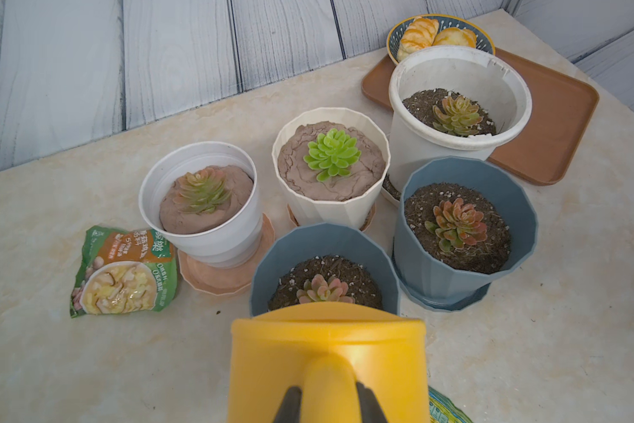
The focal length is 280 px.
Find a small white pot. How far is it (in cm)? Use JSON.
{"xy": [462, 70], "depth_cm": 39.3}
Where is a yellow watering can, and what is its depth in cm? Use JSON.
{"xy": [329, 403], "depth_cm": 6.3}
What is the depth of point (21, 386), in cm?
34.3
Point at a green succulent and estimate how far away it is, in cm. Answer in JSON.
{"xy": [335, 152], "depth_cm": 32.4}
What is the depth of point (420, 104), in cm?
40.4
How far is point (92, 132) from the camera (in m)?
0.52
